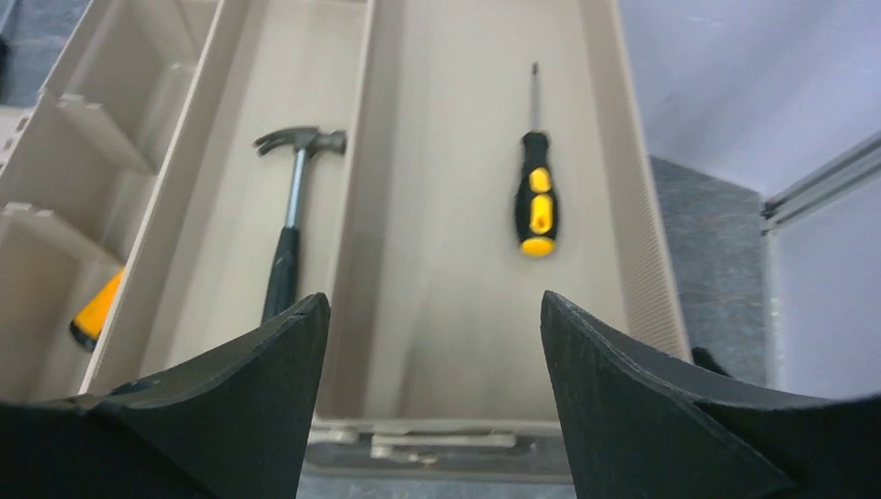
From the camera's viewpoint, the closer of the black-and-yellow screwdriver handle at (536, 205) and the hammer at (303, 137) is the black-and-yellow screwdriver handle.
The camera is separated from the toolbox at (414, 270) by 24.6 cm.
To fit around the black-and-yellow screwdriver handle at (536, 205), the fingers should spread 2.1 cm.
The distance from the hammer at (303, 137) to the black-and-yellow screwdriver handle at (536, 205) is 18.5 cm.
